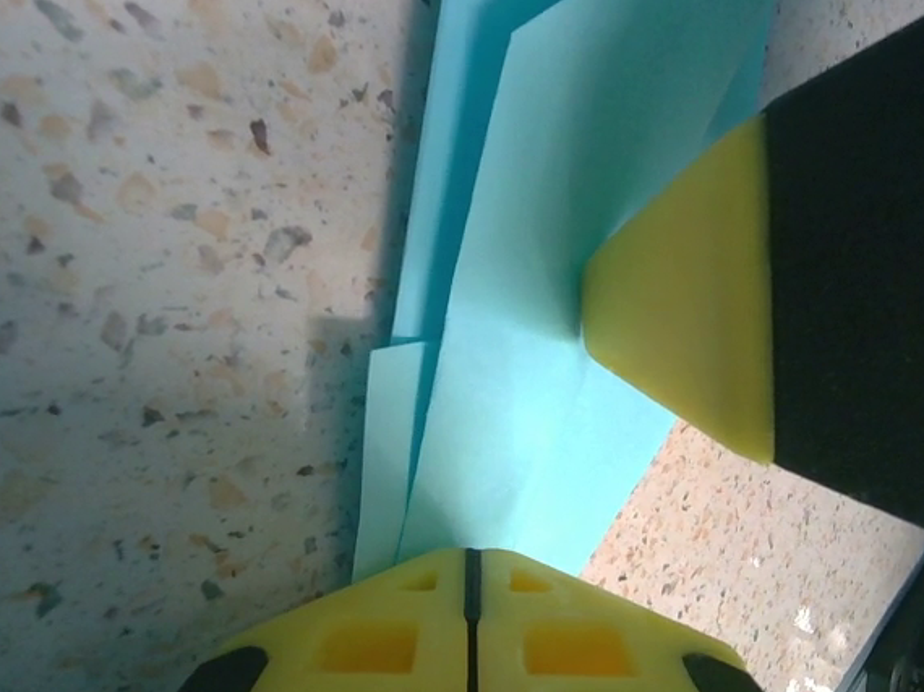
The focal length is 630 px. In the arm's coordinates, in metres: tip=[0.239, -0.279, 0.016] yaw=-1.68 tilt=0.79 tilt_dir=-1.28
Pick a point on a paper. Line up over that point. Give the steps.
Paper: at (539, 443)
Going straight down, the gripper lands at: (448, 565)
Error right in the image ~ 0.018 m
Error up in the image ~ 0.016 m
Image right, in the arm's axes = (cos(yaw), sin(yaw)) = (cos(-1.68), sin(-1.68)) = (-0.109, -0.994)
Image up, in the arm's axes = (-sin(yaw), cos(yaw)) = (0.994, -0.109)
Move = error right * image right + error up * image up = 0.018 * (-0.109, -0.994) + 0.016 * (0.994, -0.109) = (0.014, -0.020) m
Target = tip + move = (0.239, -0.279) + (0.014, -0.020) = (0.253, -0.299) m
Length of the move = sqrt(0.014**2 + (-0.020)**2) = 0.024 m
Lined up before moving (within 0.02 m)? 0.024 >= 0.02, so no
